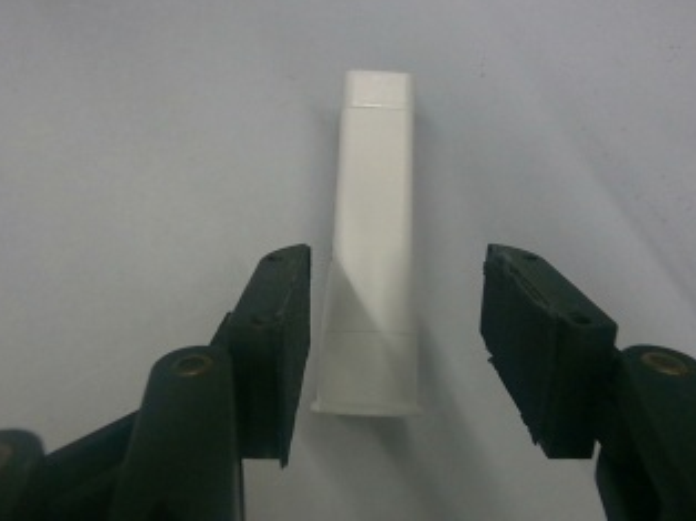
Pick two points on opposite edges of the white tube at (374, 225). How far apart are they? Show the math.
Real size ≈ 8.6 cm
Edges: (365, 412), (383, 74)
Size in pixels = √((383 - 365)² + (412 - 74)²) = 338 px
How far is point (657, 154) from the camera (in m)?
0.147
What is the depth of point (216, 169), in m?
0.144
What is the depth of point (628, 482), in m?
0.061
